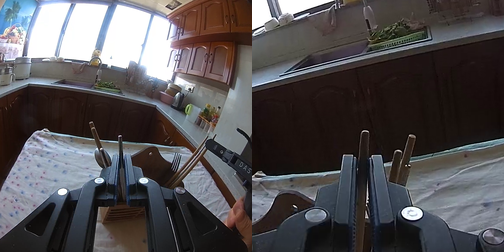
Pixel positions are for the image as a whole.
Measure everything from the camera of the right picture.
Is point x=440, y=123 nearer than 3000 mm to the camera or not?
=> yes
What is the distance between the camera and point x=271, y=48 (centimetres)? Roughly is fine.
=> 178 cm
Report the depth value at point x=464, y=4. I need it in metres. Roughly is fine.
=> 1.30 m
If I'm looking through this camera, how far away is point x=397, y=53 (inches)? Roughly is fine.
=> 44 in
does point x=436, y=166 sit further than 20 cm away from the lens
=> yes
